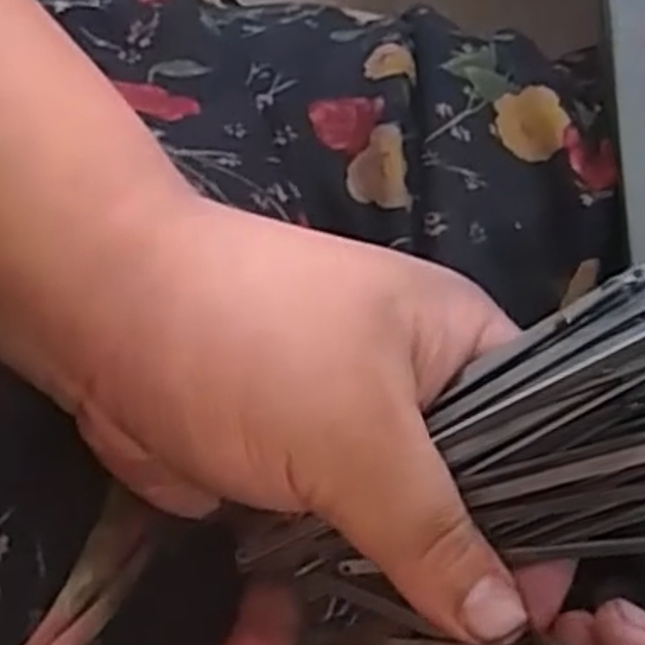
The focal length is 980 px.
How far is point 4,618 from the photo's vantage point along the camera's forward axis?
217 mm

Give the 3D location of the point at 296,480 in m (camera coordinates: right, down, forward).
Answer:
(-0.005, 0.031, 0.193)

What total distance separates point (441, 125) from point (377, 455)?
19.9 cm

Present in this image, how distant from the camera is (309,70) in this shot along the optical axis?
0.382 meters

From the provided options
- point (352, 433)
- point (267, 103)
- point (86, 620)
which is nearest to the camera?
point (352, 433)

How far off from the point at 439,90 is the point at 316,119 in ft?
0.160

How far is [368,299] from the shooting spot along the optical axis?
202mm

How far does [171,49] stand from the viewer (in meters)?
0.354

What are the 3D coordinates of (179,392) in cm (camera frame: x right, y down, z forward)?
(-2.8, 1.4, 20.0)

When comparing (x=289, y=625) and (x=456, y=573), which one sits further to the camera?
(x=289, y=625)

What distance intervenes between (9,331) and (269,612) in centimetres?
8.6

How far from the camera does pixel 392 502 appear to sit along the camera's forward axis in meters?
0.193

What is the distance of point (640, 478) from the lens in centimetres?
19.6

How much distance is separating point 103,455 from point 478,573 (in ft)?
0.297

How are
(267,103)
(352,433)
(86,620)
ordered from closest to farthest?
(352,433) → (86,620) → (267,103)

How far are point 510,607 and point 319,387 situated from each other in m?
0.062

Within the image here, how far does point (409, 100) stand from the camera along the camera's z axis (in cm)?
36.6

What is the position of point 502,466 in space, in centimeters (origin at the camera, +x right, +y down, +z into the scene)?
(3.8, 3.0, 20.5)

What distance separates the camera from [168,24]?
0.363m

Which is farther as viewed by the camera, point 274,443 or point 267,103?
point 267,103

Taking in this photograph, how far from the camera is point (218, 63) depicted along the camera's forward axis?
35.2 cm

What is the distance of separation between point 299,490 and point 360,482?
0.012m
